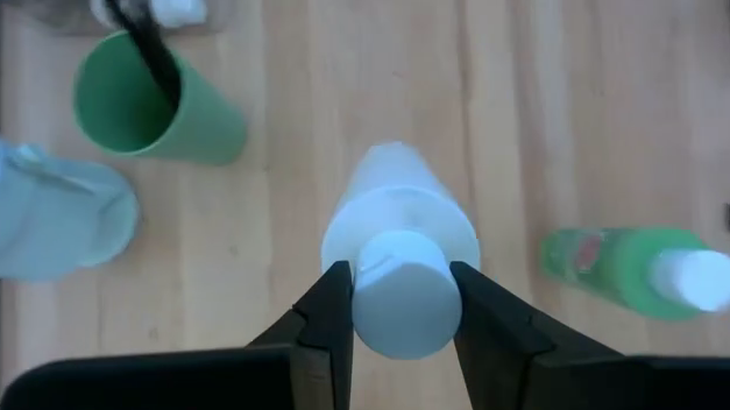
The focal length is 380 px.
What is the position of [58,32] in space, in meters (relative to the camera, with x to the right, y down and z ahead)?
(-0.336, -0.189, 0.413)

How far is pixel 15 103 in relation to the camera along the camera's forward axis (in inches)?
16.25

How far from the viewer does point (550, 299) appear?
0.331 meters

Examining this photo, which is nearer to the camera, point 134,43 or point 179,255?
point 134,43

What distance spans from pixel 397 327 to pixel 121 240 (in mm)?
375

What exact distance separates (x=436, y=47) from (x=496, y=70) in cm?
6.2

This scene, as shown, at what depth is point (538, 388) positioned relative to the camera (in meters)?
0.056

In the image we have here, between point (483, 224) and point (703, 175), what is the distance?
19.4 cm

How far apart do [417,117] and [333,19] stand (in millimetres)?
132

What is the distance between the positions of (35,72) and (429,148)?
1.430 ft

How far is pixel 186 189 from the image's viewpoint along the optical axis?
0.381 meters

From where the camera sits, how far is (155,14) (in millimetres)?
368

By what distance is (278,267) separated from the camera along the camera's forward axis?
36.3 centimetres

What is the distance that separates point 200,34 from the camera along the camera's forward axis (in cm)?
39.4

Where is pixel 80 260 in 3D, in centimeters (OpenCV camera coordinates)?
(-24.8, 4.8, 32.6)

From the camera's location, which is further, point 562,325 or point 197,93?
point 197,93

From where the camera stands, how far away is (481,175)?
34.7cm

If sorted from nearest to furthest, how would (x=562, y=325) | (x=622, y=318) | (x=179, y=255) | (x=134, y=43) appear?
(x=562, y=325) → (x=134, y=43) → (x=622, y=318) → (x=179, y=255)

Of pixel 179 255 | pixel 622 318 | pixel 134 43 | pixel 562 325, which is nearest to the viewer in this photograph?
pixel 562 325

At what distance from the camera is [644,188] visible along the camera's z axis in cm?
33.0

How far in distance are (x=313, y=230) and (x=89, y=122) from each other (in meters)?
0.193

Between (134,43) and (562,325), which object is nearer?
(562,325)

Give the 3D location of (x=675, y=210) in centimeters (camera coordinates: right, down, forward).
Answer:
(27.3, 0.5, 32.5)
